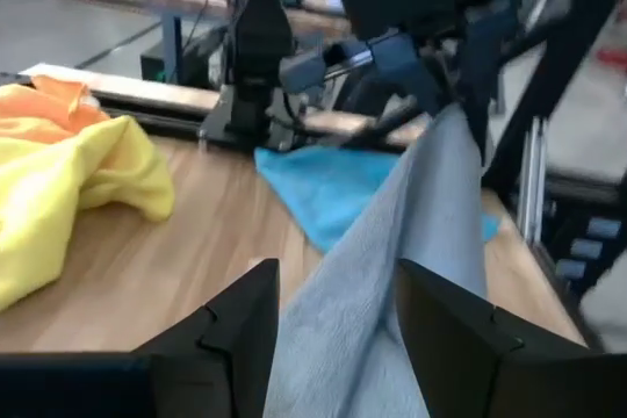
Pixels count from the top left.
Q: In the camera image, which side of the cloth @ (5,215) is the hand on: right or left?
A: Right.
Q: Tell me whether the towel @ (324,179) has to head closer to the camera or farther from the camera to reach the cloth @ (5,215).
A: Closer.
Q: Reply with right or left: which side of the towel @ (324,179) is the cloth @ (5,215) on in the image?
A: Left.
